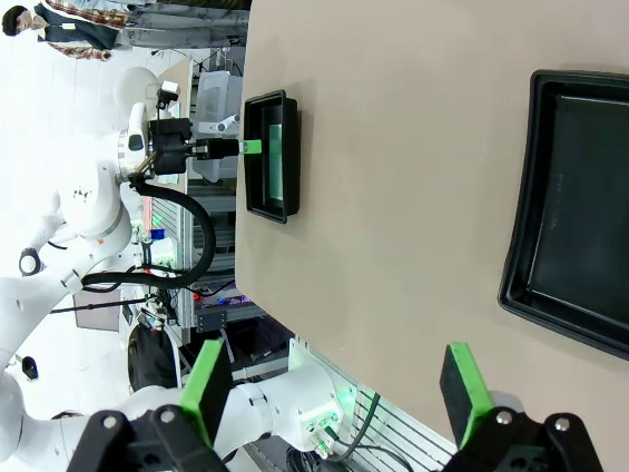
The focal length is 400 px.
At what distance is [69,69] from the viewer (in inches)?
89.52

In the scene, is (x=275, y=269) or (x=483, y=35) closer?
(x=483, y=35)

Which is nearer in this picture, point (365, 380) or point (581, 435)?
point (581, 435)

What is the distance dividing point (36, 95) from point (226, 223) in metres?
1.700

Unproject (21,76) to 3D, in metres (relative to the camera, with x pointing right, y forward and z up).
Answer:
(-2.037, 2.063, 1.106)

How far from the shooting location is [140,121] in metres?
0.534

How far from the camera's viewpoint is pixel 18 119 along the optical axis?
213.6cm

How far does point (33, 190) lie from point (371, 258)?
2.759 metres

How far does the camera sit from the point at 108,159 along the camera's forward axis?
0.550 m

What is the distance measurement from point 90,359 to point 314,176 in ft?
9.437

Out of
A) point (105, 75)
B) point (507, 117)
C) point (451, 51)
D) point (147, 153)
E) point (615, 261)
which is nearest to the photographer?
point (615, 261)

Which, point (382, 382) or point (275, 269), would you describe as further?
point (275, 269)

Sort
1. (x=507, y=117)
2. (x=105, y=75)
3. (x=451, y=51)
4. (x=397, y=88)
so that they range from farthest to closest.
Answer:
(x=105, y=75) > (x=397, y=88) > (x=451, y=51) > (x=507, y=117)

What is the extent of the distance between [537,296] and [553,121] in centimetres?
14.2

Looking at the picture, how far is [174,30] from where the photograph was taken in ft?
7.136

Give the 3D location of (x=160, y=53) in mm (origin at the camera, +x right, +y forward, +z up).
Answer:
(-1219, 2757, 1432)

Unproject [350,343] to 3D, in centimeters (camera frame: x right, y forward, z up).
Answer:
(4.6, 50.8, -14.1)

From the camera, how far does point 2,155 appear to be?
6.919 ft

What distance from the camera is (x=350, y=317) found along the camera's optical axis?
1.655ft

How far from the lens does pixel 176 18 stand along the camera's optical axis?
2061 mm

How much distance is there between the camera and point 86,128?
246.7cm

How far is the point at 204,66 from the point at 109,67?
753mm

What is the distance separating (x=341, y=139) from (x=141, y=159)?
30.3 cm
